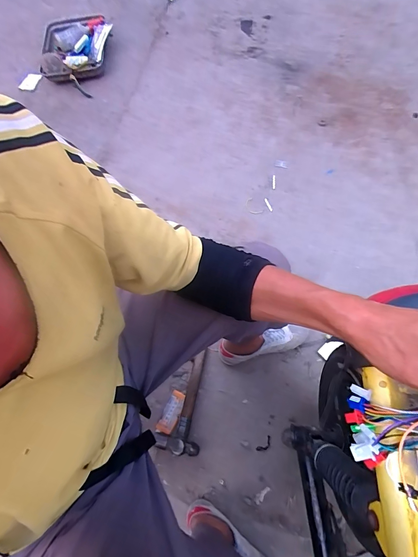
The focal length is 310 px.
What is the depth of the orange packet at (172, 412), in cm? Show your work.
Opposite edges: (181, 391), (162, 433)
True span ≈ 13.3 cm
Apparent span = sqrt((181 - 162)^2 + (433 - 391)^2) = 46 px
Depth = focal length * true span / apparent span = 310 * 13.3 / 46 = 89.6 cm
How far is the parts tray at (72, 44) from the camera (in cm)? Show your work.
Opposite edges: (42, 48), (105, 48)
True span ≈ 27.0 cm
Apparent span = 105 - 42 = 63 px
Depth = focal length * true span / apparent span = 310 * 27.0 / 63 = 132.9 cm
